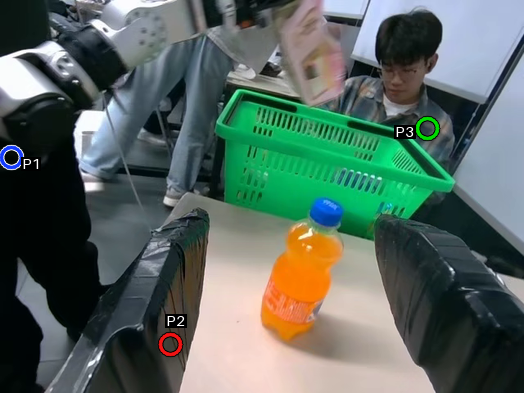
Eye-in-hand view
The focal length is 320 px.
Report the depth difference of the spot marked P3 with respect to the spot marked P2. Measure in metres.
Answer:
1.005m
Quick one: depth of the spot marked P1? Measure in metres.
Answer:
0.278m
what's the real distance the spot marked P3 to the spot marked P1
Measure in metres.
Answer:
1.131m
